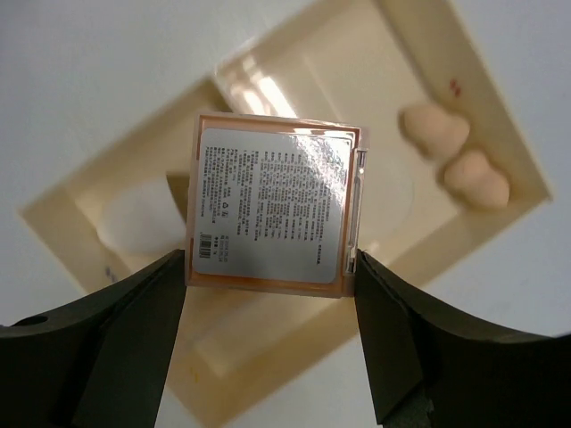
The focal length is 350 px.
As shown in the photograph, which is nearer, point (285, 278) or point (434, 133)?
point (285, 278)

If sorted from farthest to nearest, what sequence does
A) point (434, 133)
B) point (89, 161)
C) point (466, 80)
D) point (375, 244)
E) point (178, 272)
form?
point (375, 244) → point (434, 133) → point (466, 80) → point (89, 161) → point (178, 272)

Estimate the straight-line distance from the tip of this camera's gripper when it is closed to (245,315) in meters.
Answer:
0.20

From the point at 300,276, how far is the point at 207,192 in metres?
0.05

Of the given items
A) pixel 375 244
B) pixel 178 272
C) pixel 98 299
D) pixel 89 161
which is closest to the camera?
pixel 98 299

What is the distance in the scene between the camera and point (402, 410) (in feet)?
0.29

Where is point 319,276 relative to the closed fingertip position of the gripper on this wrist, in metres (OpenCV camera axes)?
(0.020, 0.007, -0.007)

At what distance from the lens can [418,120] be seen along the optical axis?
0.981ft

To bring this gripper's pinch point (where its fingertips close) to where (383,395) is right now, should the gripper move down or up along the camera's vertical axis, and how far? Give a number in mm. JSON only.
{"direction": "down", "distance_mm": 37}

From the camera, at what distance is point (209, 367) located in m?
0.33

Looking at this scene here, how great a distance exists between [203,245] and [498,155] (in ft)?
0.88

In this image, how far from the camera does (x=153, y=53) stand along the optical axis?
294mm

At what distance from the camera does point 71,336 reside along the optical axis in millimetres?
68

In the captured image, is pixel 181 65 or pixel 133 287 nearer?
pixel 133 287

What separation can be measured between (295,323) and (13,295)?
0.26 meters

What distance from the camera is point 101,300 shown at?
90mm

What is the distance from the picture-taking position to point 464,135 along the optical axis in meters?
0.29

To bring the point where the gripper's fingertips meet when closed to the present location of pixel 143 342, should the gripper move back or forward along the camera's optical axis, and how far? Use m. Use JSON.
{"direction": "back", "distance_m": 0.048}

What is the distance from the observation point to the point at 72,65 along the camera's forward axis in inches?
11.41

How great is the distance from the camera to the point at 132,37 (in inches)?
11.44

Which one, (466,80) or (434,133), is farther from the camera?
(434,133)

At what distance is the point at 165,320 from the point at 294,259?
5.4 cm

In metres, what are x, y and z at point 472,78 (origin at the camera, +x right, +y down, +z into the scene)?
(0.144, -0.108, 0.267)

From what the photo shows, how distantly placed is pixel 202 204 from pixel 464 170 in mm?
248

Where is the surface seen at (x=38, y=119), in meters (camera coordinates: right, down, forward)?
(-0.210, -0.084, 0.294)

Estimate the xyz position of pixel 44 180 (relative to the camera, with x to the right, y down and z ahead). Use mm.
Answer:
(-211, -34, 302)

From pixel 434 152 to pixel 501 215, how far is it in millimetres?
78
